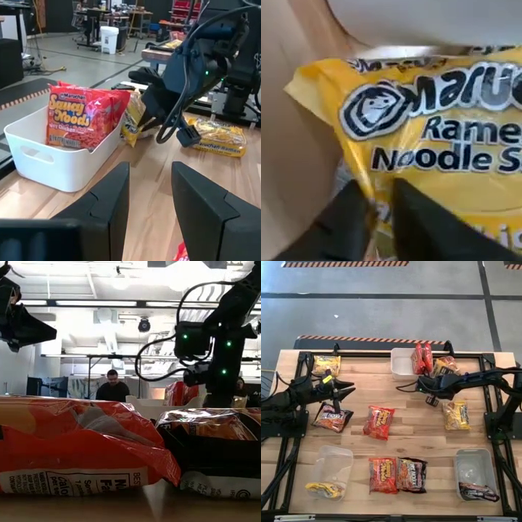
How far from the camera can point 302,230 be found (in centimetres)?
12.6

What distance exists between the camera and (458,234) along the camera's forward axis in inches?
2.78

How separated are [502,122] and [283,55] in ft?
0.25

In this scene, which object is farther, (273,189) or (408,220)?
(273,189)

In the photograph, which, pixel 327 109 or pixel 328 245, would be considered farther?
pixel 327 109

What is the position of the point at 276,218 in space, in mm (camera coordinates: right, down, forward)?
(-43, 33, 118)

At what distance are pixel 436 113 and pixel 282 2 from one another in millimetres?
67

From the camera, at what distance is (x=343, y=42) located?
132mm

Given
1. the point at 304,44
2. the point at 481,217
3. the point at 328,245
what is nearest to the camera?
the point at 328,245

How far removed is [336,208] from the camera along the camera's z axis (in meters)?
0.08

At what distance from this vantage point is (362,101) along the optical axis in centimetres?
10.0

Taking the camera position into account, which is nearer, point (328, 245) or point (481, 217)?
point (328, 245)

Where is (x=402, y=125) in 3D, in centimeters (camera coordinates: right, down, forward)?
(0.3, -0.2, 10.0)

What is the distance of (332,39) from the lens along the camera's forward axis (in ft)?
0.42

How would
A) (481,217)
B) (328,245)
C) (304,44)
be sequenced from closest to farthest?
(328,245), (481,217), (304,44)

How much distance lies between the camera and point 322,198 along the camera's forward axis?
0.431ft

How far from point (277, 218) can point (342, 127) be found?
0.05m

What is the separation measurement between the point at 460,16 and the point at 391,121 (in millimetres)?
34

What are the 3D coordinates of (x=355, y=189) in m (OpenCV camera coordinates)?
(-0.011, 0.017, 0.095)

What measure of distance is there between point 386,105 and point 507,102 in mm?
35

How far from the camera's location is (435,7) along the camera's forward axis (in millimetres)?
90

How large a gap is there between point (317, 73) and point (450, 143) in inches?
1.82

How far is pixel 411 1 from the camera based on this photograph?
0.09 m
